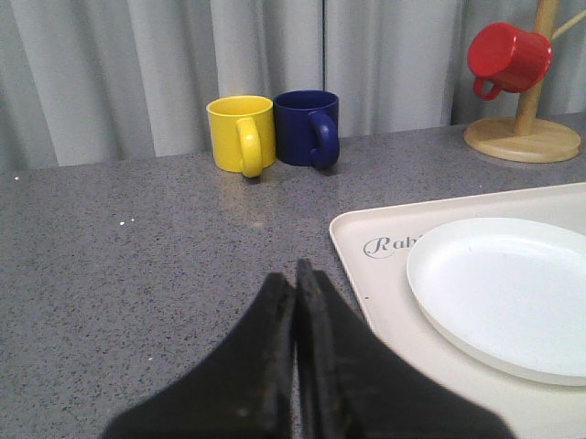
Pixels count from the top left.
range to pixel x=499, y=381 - 30 cm.
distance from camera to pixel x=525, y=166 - 57 cm.
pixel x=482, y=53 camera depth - 54 cm.
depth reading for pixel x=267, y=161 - 61 cm.
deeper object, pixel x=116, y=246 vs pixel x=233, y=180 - Pixel x=233, y=180.
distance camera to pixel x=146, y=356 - 33 cm.
